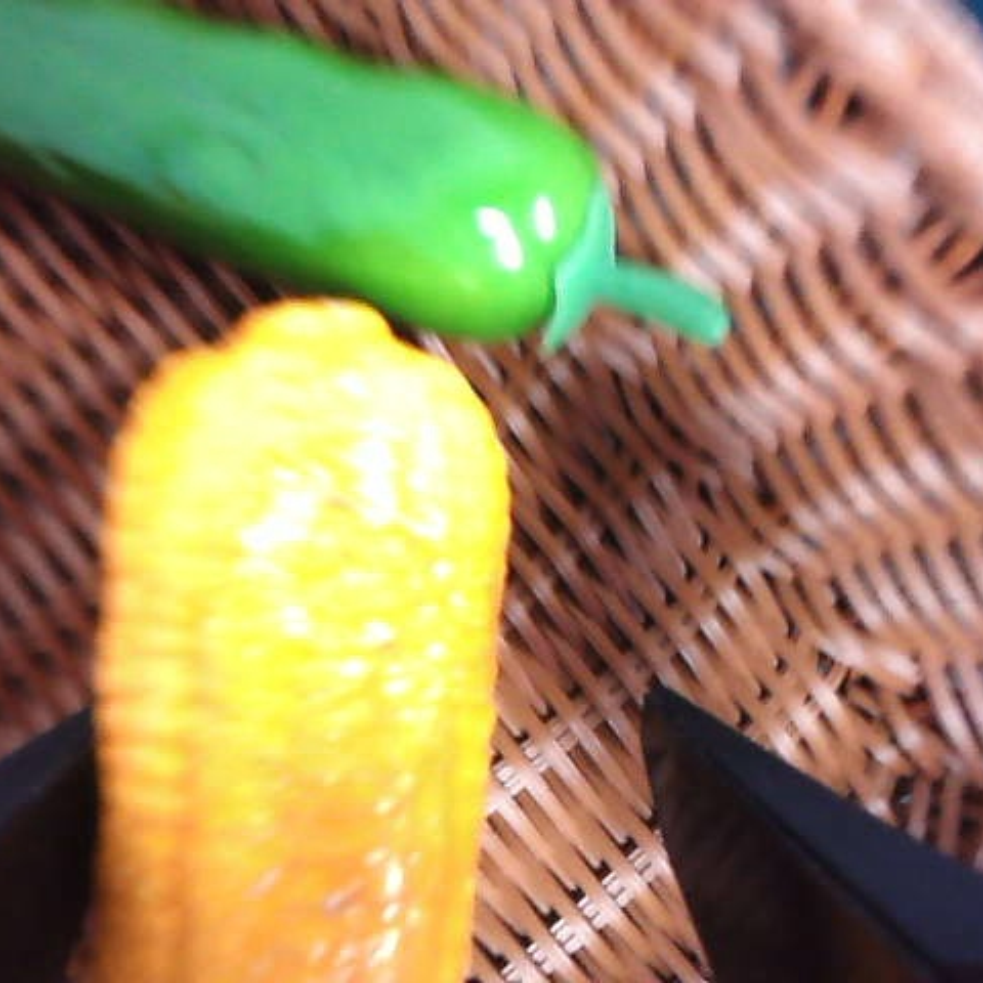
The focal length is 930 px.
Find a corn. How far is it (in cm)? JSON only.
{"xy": [302, 656], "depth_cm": 9.2}
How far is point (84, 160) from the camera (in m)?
0.127
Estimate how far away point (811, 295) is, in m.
0.117
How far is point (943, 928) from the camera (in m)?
0.070
